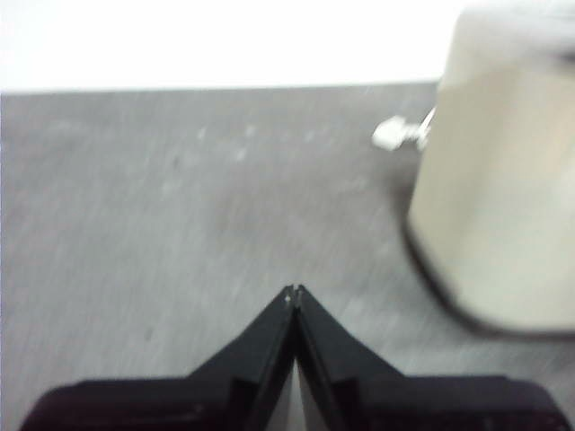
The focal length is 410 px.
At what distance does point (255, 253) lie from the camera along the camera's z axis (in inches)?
13.46

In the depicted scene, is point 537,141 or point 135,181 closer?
point 537,141

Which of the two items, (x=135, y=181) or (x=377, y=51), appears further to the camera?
(x=377, y=51)

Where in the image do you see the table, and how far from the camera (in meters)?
(181, 198), 0.410 meters

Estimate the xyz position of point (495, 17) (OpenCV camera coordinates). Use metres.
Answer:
(0.110, -0.108, 0.223)

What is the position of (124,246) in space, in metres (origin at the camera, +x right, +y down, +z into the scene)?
(-0.143, 0.026, 0.345)

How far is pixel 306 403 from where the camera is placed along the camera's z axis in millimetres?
107

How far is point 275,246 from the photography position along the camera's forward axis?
13.80 inches

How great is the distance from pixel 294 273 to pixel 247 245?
53 mm

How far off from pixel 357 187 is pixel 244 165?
133 mm

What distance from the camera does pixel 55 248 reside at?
1.118 feet

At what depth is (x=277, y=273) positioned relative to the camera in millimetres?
323

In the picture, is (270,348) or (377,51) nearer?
(270,348)

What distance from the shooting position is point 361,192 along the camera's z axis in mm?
429

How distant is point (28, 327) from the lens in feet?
0.894

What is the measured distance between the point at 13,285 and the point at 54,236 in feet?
0.198

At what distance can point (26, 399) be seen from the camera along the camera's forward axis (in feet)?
0.759

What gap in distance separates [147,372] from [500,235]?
224 mm
